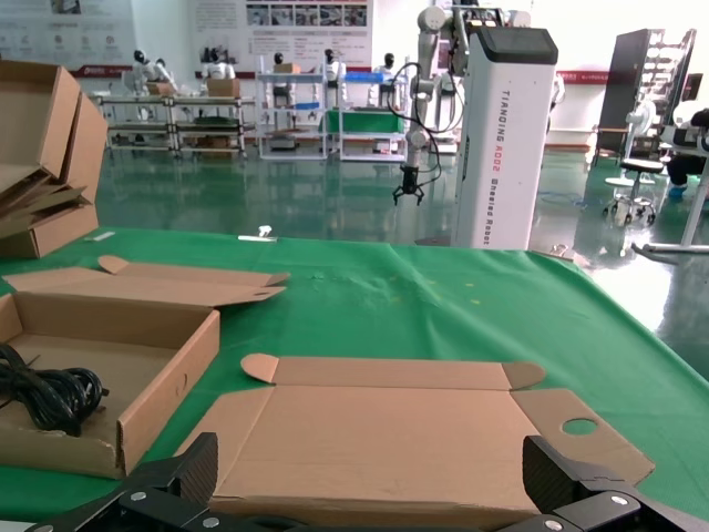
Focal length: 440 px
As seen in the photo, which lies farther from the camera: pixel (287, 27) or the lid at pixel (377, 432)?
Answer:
pixel (287, 27)
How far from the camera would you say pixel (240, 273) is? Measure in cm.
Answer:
74.3 cm
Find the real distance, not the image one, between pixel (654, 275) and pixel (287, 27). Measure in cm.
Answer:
546.3 cm
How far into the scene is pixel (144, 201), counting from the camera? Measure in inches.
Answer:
149.4 in
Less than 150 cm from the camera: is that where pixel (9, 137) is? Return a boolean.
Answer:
true
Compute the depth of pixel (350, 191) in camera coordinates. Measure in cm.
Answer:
450.2 cm
